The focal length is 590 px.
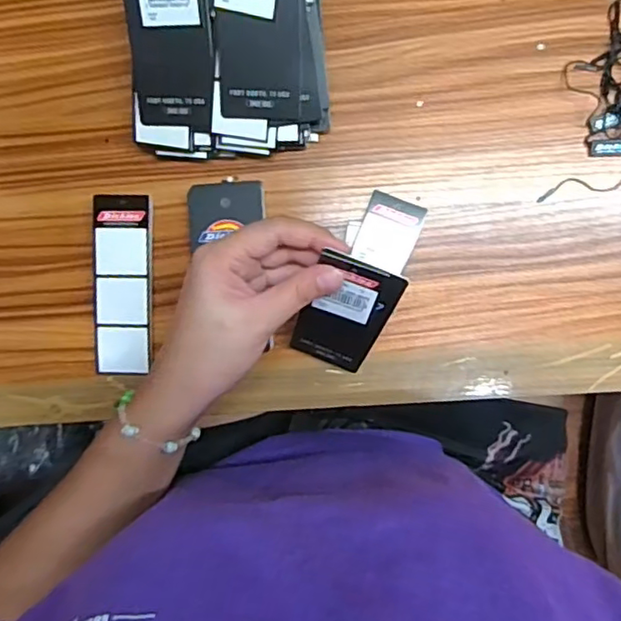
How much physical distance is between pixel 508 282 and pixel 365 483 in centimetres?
16.3

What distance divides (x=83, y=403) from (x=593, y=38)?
41.9 centimetres

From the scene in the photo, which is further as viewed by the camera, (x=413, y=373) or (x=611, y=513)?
(x=611, y=513)

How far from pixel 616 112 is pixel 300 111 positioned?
201 mm

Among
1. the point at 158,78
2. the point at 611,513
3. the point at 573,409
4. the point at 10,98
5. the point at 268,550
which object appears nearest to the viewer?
the point at 268,550

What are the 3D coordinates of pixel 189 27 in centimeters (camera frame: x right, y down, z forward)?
(-7.1, -16.7, 35.5)

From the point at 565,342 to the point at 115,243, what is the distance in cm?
30.7

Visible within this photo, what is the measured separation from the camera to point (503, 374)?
39.5cm

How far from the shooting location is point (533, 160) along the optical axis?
382 millimetres

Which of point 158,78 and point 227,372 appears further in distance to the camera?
point 158,78

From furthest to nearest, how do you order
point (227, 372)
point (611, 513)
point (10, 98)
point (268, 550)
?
point (611, 513) → point (10, 98) → point (227, 372) → point (268, 550)

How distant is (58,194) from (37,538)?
0.218m

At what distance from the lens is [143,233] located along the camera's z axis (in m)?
0.403

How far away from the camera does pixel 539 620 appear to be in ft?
0.748

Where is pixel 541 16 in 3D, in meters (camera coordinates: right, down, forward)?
(0.148, -0.189, 0.373)

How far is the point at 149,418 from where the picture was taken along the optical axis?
32.5 cm

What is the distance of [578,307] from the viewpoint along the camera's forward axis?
0.385 metres

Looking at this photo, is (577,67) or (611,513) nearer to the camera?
(577,67)

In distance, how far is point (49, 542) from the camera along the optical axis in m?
0.345

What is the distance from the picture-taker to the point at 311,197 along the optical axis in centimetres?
39.8

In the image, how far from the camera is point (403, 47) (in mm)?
385

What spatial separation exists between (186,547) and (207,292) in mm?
122

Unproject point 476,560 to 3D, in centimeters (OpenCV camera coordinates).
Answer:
(7.2, 10.8, 25.4)
